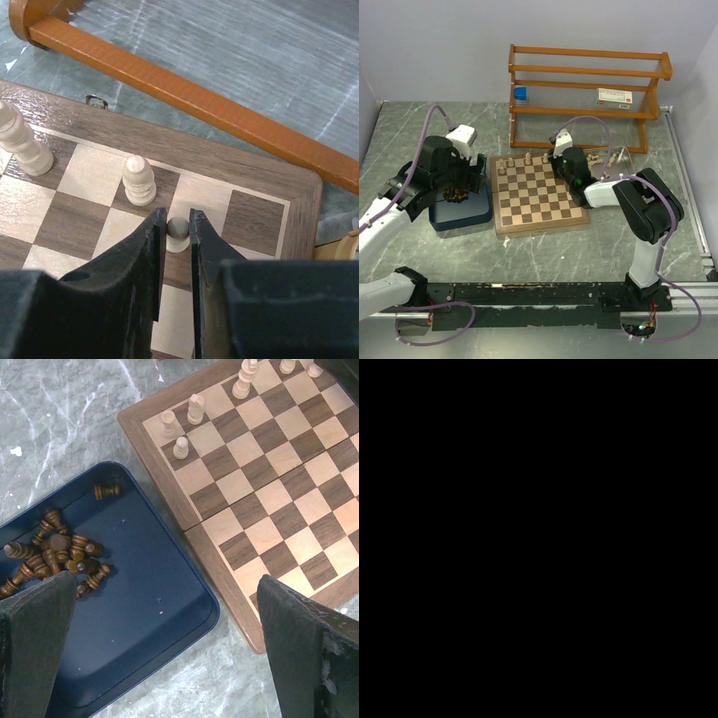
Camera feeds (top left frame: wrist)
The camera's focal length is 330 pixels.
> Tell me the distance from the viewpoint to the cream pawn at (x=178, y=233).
15.8 cm.
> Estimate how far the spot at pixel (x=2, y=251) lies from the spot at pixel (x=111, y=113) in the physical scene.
9.4 cm.
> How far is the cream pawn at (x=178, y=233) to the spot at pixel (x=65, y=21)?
17.8 cm.
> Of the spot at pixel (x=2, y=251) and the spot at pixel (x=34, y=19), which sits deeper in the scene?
The spot at pixel (x=34, y=19).
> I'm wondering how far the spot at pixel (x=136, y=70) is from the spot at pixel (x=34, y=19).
7.4 cm.
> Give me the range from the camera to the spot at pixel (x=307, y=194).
18.5 cm.
